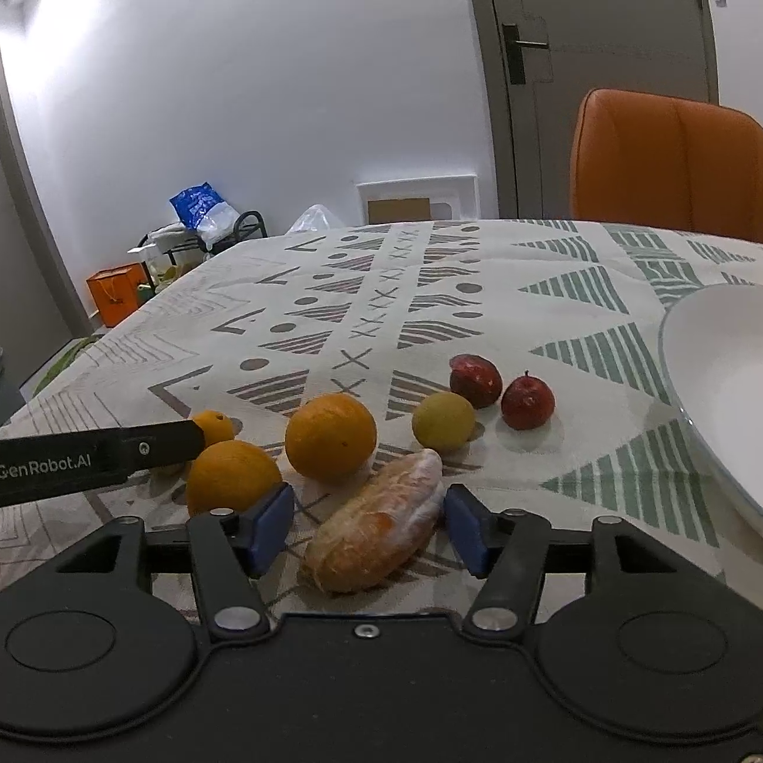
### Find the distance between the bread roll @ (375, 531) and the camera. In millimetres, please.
144 mm

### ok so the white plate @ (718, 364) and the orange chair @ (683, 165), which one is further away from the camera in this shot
the orange chair

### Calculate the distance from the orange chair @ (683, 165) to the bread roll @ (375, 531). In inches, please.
29.2 in

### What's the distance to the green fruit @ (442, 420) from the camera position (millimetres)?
184 mm

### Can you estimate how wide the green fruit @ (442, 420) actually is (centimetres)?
2.8 cm

